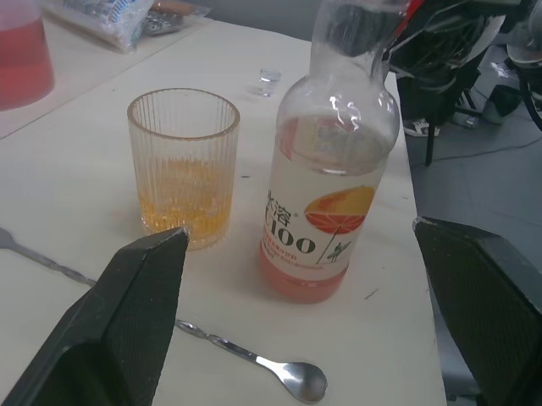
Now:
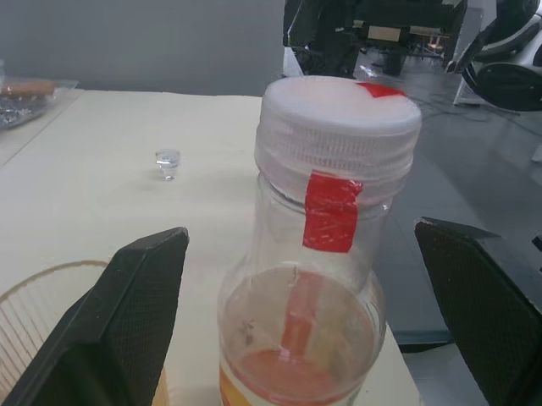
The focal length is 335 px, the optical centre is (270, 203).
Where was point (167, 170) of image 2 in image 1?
[266, 88]
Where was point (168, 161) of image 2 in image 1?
[269, 79]
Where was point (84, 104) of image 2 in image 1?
[210, 29]
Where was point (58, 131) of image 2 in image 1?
[187, 45]
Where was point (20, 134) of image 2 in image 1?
[160, 41]
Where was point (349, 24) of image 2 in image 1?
out of view
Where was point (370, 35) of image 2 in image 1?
out of view
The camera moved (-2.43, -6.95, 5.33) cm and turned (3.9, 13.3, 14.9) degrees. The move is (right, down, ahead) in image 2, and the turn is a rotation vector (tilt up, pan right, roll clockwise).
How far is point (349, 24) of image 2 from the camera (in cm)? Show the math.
Same point in image 1: out of view, so can't triangulate
Depth by eye ≈ 20.9 cm
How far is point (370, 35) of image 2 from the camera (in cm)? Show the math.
Same point in image 1: out of view, so can't triangulate
Depth by eye ≈ 20.5 cm
